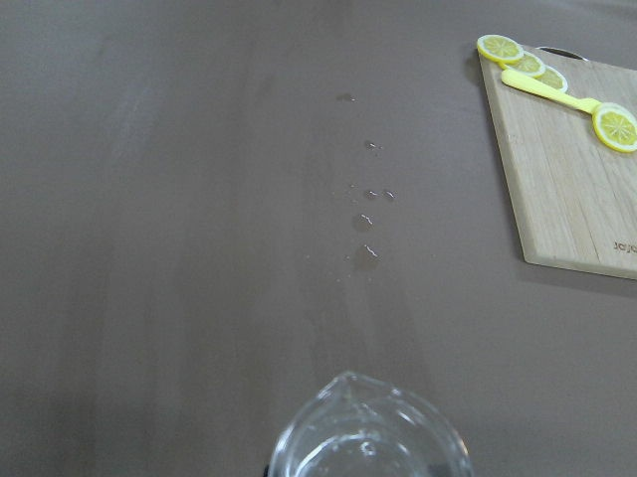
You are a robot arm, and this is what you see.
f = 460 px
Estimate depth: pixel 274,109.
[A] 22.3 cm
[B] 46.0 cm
[B] 46.0 cm
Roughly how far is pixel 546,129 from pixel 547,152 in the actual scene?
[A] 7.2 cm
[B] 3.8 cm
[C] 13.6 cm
[B] 3.8 cm
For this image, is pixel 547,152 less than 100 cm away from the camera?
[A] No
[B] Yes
[B] Yes
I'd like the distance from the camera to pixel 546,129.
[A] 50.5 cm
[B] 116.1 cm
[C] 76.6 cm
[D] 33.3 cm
[A] 50.5 cm
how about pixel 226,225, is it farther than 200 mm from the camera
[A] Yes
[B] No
[A] Yes
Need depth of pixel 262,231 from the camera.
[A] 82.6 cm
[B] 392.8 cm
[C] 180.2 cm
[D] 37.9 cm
[D] 37.9 cm
